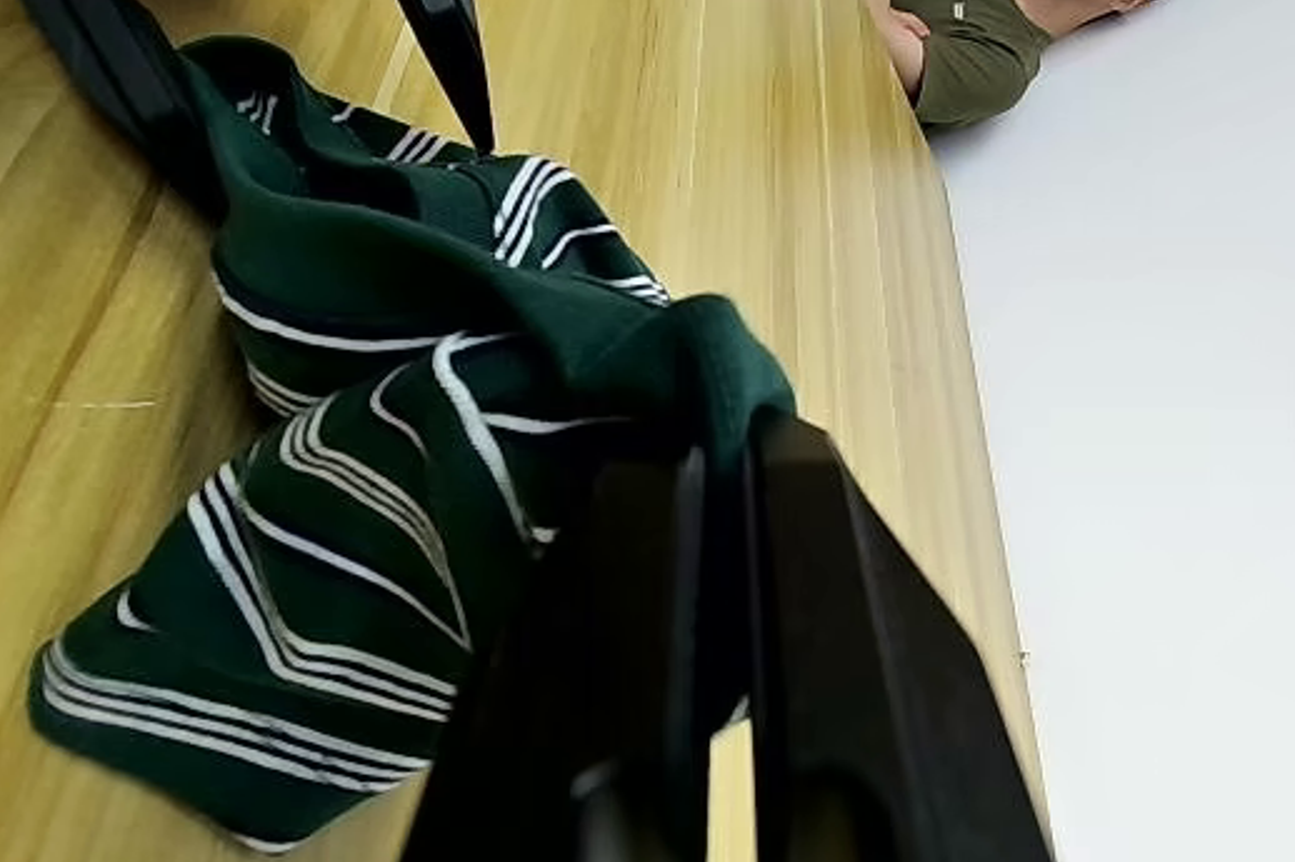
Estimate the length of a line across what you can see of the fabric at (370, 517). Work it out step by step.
Actual size ~ 15.4 cm
Edges: (240, 837), (518, 157)
Apparent size = sqrt((518 - 240)**2 + (837 - 157)**2) = 735 px
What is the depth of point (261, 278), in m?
0.140
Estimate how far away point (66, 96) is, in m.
0.163
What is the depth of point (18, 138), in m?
0.153
